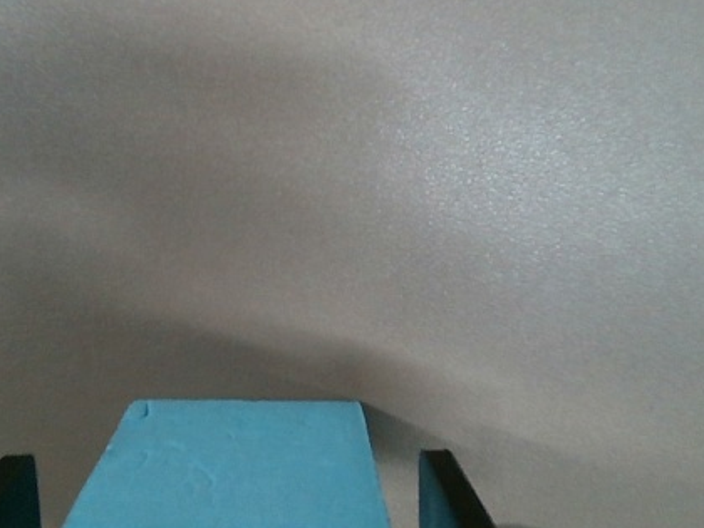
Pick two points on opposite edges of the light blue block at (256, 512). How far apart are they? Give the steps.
Actual size: about 5.9 cm
Opposite edges: (71, 512), (386, 512)
Size in pixels = 386 - 71 = 315 px
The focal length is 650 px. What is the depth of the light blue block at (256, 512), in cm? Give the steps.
Distance from the camera = focal length * actual size / size in pixels = 650 * 5.9 / 315 = 12.2 cm
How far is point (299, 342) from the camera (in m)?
0.169
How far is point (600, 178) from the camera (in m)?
0.159
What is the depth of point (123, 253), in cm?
16.7
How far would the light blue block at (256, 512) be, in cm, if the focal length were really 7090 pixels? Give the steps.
Distance from the camera = focal length * actual size / size in pixels = 7090 * 5.9 / 315 = 132.8 cm
